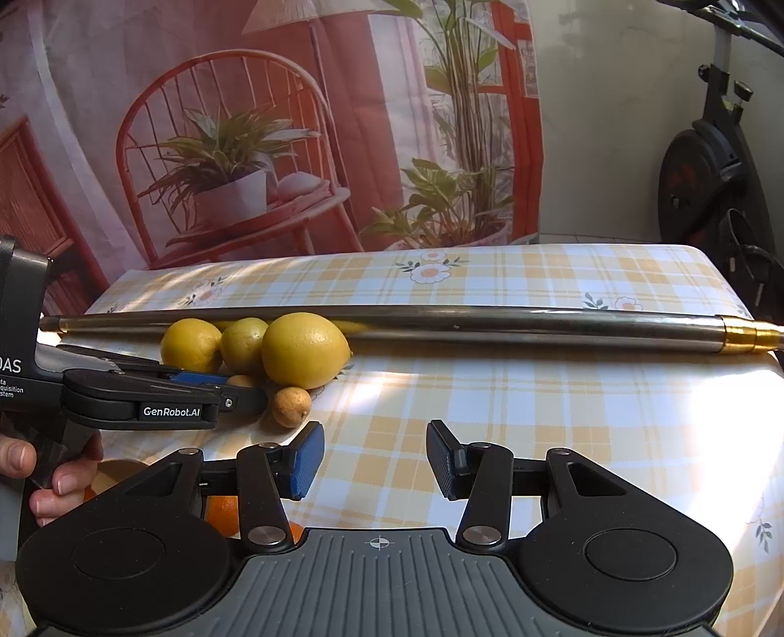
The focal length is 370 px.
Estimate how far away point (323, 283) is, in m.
0.38
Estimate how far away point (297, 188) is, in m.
0.64
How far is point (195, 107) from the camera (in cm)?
47.8
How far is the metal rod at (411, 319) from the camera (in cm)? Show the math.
Real size: about 2.6 cm
Edges: (411, 341), (412, 305)
Size in pixels = sqrt((412 - 411)^2 + (341 - 305)^2) = 36 px
Distance from the camera = focal length * real size / size in pixels = 370 * 2.6 / 36 = 26.7 cm
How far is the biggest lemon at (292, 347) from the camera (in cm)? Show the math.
Real size: about 6.2 cm
Edges: (262, 342), (349, 358)
Size in pixels = sqrt((349 - 262)^2 + (358 - 342)^2) = 88 px
Distance from the camera = focal length * real size / size in pixels = 370 * 6.2 / 88 = 26.1 cm
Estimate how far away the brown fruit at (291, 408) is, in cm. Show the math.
Real size: about 2.7 cm
Edges: (291, 387), (291, 428)
Size in pixels = 428 - 387 = 41 px
Distance from the camera = focal length * real size / size in pixels = 370 * 2.7 / 41 = 24.4 cm
